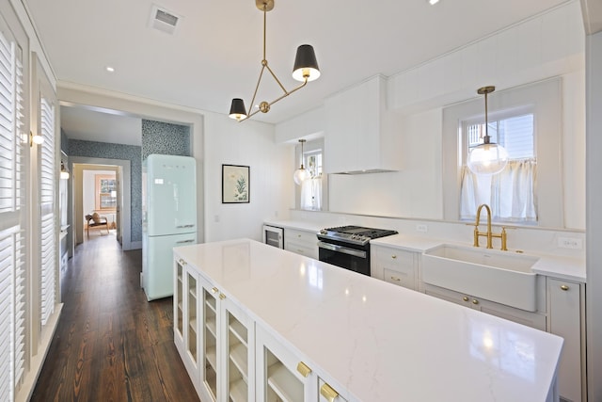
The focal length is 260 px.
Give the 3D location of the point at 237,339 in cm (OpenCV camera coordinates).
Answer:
(-33, 72, 136)

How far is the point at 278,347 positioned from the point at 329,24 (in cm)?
212

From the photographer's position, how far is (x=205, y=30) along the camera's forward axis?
2018mm

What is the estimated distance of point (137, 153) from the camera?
720cm

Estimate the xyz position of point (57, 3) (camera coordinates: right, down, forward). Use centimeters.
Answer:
(-161, -131, 173)

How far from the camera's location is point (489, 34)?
205cm

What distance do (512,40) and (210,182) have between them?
365 cm

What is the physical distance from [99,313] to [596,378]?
13.8 ft

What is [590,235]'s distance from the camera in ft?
4.15

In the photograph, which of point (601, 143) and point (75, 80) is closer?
point (601, 143)

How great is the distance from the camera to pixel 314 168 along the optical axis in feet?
14.4

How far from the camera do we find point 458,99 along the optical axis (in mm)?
2514

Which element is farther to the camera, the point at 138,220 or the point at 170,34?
the point at 138,220

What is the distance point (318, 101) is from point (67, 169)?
570 cm

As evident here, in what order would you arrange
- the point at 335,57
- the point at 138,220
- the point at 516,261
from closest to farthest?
the point at 516,261, the point at 335,57, the point at 138,220

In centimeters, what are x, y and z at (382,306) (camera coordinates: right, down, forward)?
(34, 44, 110)

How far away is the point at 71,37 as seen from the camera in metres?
2.09

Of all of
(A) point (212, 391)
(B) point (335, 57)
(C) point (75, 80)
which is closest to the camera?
(A) point (212, 391)

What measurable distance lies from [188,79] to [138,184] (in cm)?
522

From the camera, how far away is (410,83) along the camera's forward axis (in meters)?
2.64

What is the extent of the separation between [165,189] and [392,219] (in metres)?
2.90

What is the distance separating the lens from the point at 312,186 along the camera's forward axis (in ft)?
14.5
